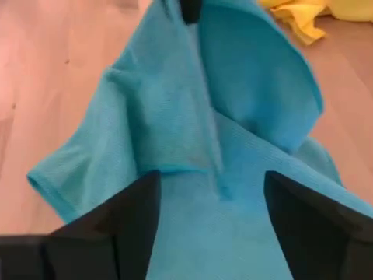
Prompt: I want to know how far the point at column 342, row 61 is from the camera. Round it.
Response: 29cm

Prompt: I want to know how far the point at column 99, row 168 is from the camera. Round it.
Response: 20cm

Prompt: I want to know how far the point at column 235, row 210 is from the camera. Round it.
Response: 21cm

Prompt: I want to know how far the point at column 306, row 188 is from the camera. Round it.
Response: 8cm

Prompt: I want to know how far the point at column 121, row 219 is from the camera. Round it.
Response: 7cm

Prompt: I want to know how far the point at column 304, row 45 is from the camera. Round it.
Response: 30cm

